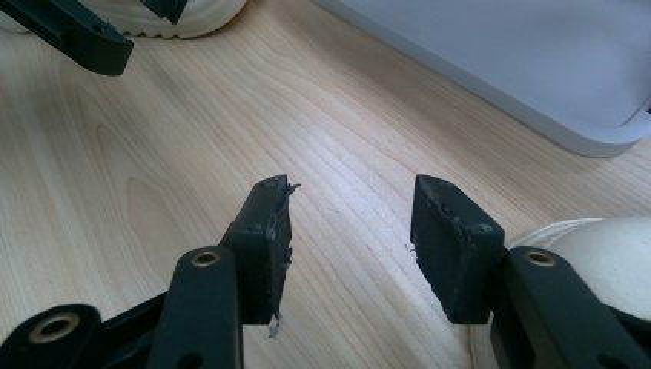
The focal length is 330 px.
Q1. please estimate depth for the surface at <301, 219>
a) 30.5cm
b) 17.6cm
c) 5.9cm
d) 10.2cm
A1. b

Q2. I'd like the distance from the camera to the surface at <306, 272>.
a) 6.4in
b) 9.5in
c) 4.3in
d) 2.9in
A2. a

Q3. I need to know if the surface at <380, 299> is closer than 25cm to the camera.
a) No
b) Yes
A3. b

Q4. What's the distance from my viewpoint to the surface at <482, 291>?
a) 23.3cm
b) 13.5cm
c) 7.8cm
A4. c

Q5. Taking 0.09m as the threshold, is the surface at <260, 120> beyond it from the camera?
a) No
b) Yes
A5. b

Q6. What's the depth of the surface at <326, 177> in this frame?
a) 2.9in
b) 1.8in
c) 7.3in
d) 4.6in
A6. c

